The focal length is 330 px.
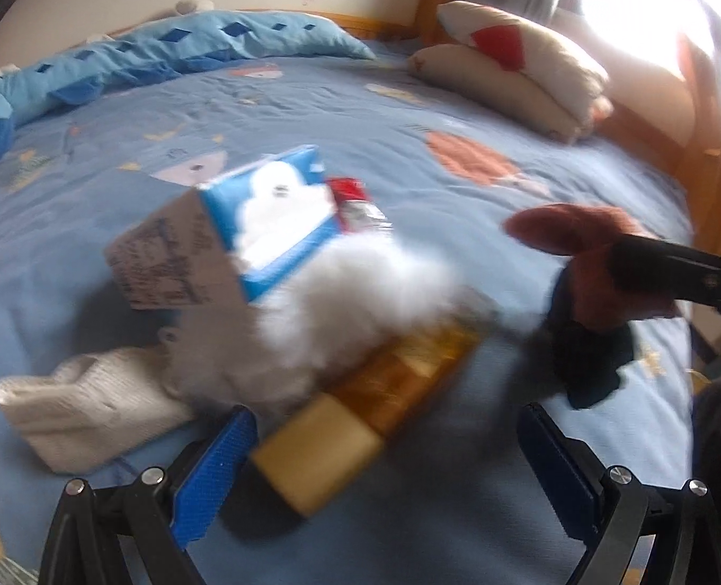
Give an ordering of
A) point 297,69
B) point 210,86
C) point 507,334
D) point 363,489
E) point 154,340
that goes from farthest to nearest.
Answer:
point 297,69
point 210,86
point 507,334
point 154,340
point 363,489

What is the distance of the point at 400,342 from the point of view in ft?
0.39

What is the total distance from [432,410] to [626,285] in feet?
0.31

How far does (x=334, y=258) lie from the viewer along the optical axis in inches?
4.15

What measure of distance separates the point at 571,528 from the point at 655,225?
0.65 m

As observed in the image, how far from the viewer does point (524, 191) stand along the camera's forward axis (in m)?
0.32

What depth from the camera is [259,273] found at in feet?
0.29

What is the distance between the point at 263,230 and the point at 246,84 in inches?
24.60

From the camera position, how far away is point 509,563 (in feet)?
0.28

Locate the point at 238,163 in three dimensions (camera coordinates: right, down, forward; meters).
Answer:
(-0.109, -0.115, 0.260)

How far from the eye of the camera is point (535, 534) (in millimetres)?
93

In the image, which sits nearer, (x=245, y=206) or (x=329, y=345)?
(x=245, y=206)

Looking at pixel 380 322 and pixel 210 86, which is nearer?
pixel 380 322

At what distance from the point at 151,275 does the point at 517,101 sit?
0.87m

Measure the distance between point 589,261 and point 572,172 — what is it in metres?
0.47

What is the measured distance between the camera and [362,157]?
0.996ft

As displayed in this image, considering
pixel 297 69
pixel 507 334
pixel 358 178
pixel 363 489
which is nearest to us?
pixel 363 489

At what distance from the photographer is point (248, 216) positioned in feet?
0.27

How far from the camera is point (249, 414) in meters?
0.10

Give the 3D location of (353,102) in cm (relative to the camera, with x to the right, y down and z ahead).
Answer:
(-1.8, -32.4, 48.9)

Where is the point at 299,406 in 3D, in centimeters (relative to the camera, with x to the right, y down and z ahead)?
(-2.2, 4.0, 10.8)

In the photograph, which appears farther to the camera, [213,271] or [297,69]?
[297,69]

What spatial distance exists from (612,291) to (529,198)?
0.848 feet
